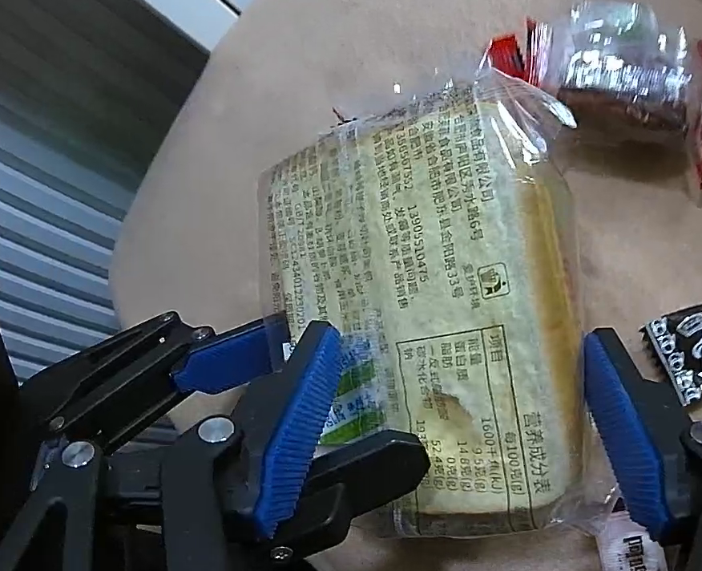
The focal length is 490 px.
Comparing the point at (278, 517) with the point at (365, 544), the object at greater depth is the point at (365, 544).
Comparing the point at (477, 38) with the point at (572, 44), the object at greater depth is the point at (477, 38).
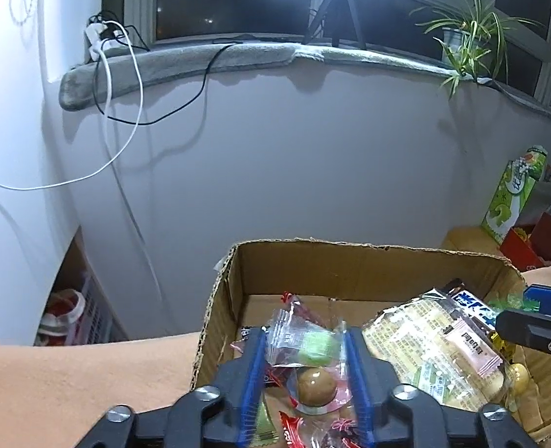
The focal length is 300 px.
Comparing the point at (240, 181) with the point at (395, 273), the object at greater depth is the point at (240, 181).
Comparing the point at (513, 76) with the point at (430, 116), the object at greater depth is the point at (513, 76).
